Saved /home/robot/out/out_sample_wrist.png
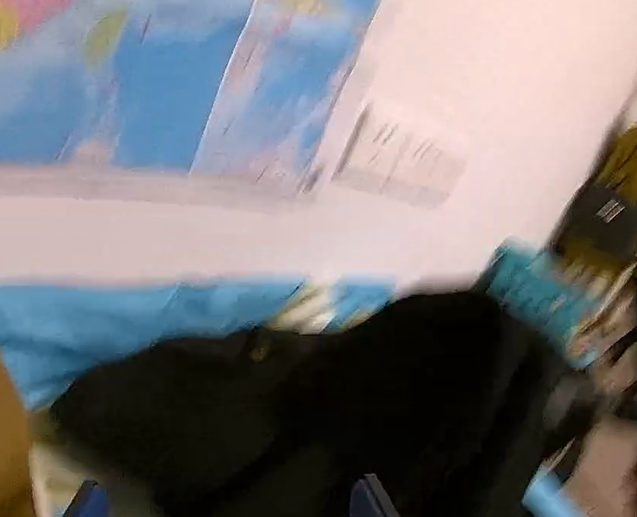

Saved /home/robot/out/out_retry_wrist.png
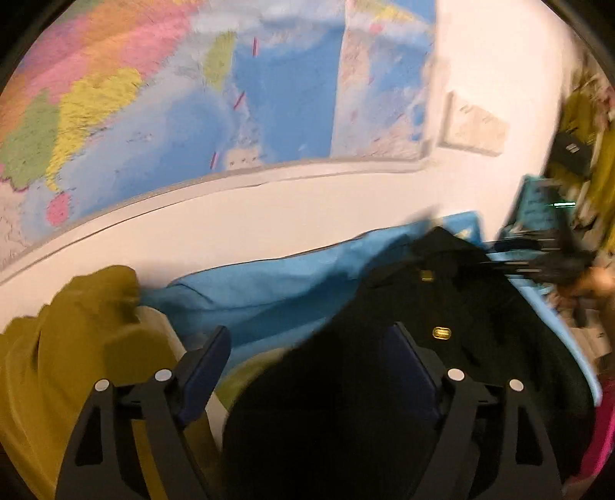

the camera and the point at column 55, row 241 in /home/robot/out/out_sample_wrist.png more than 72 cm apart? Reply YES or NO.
NO.
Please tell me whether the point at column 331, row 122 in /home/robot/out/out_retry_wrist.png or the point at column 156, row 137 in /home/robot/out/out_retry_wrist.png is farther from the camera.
point at column 331, row 122 in /home/robot/out/out_retry_wrist.png
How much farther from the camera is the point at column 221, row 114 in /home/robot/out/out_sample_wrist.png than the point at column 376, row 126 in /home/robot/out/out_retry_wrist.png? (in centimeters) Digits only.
17.3
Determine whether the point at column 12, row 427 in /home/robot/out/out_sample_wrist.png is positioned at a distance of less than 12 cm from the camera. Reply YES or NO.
NO.
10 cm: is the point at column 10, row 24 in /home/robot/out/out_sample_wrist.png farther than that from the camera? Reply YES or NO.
YES.
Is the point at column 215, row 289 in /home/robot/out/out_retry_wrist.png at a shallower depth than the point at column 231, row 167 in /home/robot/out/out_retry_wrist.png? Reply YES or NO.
NO.
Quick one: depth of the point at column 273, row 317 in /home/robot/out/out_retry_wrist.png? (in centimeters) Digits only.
26.3
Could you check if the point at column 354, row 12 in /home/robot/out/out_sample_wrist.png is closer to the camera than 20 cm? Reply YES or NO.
NO.
